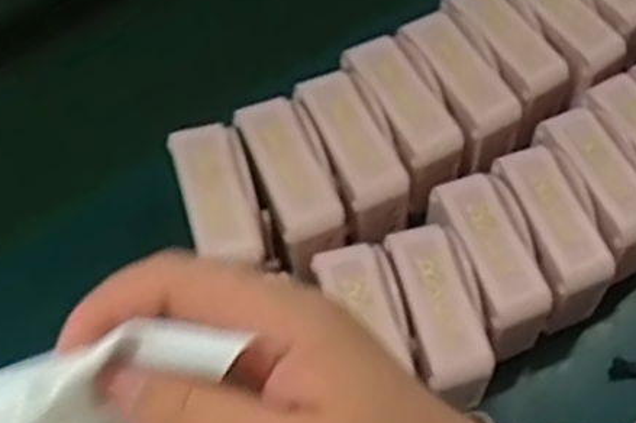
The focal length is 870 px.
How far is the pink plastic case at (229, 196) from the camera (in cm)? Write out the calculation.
Opposite edges: (202, 125), (239, 261)
Physical size ≈ 10.7 cm
Apparent size = √((239 − 202)² + (261 − 125)²) = 141 px
Depth = focal length × physical size ÷ apparent size = 870 × 10.7 ÷ 141 = 66.0 cm
